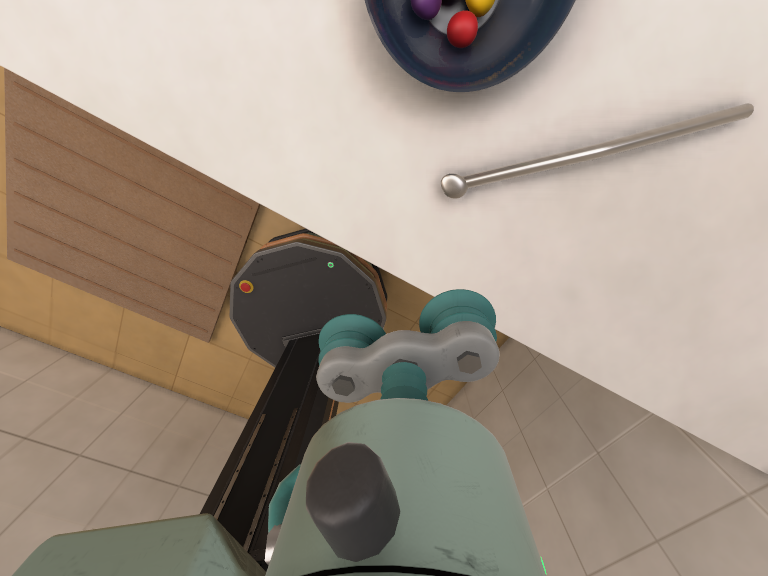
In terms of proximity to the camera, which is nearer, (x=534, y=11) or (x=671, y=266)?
(x=534, y=11)

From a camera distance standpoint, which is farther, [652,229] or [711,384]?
[711,384]

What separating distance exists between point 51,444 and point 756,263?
2.075 meters

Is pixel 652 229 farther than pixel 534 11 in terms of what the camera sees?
Yes

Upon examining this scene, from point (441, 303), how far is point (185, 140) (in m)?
0.352

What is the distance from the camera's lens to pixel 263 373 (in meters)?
1.500

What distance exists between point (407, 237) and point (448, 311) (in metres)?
0.254

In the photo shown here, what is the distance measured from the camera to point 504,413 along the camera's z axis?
3.877 ft

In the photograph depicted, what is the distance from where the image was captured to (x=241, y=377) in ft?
4.972

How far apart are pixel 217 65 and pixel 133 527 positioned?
1.780 ft

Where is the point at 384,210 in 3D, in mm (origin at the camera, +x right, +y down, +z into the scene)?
(1, -92, 346)

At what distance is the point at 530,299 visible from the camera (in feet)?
1.292

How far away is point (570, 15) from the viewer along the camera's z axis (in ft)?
0.871

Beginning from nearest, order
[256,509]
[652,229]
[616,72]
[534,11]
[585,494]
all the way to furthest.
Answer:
1. [534,11]
2. [616,72]
3. [652,229]
4. [256,509]
5. [585,494]

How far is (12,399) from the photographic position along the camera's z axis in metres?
1.217

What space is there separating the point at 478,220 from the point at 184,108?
0.341 m

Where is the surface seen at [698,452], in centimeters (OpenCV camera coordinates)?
(68.9, 36.0, 64.0)

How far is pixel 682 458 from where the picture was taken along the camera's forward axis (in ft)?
2.159

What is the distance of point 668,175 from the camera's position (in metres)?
0.323

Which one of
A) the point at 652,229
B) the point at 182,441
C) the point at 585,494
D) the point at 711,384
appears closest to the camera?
the point at 652,229

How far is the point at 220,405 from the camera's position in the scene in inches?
63.33

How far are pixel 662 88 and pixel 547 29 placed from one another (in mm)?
151

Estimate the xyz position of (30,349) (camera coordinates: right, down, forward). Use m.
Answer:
(-1.682, 0.293, 1.390)
